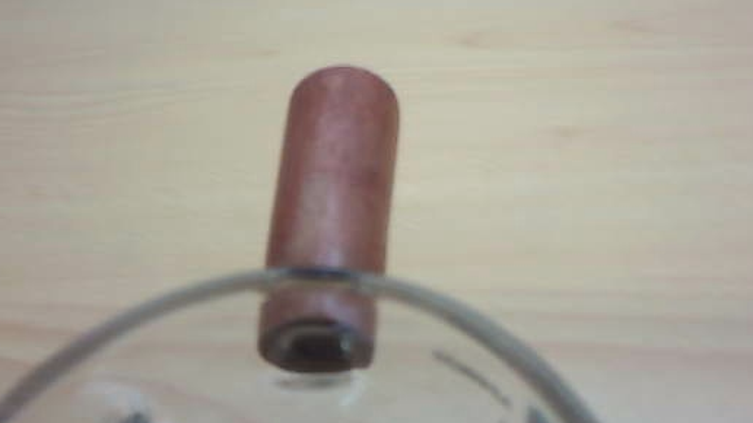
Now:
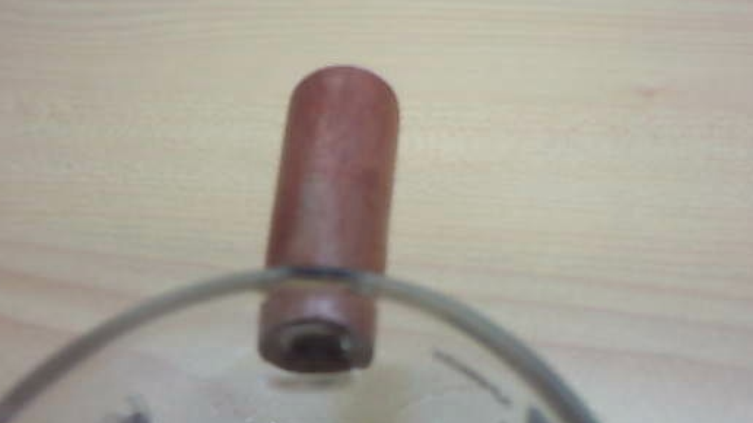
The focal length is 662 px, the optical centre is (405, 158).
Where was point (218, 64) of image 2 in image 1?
[204, 138]
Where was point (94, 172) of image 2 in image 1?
[98, 241]
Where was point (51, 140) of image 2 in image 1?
[58, 217]
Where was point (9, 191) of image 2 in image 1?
[23, 264]
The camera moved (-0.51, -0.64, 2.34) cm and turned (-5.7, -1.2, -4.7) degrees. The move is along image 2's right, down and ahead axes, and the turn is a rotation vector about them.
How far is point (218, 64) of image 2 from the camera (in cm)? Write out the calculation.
Match in image 1: (204, 138)
Lens distortion: small
Corrected for the turn = (204, 138) rotated by (5.7, 1.2, 4.7) degrees = (222, 56)
Shift in y = 56 - 64 = -8 px, too small to triangulate
Depth by eye: about 21.2 cm
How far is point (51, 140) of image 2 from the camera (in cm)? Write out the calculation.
Match in image 1: (58, 217)
Lens distortion: small
Corrected for the turn = (58, 217) rotated by (5.7, 1.2, 4.7) degrees = (75, 123)
Shift in x = 75 - 51 = 24 px
Pixels from centre = 75 - 405 = -330 px
Depth = (focal length * move right - pixels from centre * move ahead) / shift = (662 * (-0.51) - (-330) * 2.34) / 24 = (-337.62 - (-772.2)) / 24 = 434.58 / 24 = 18.1 cm
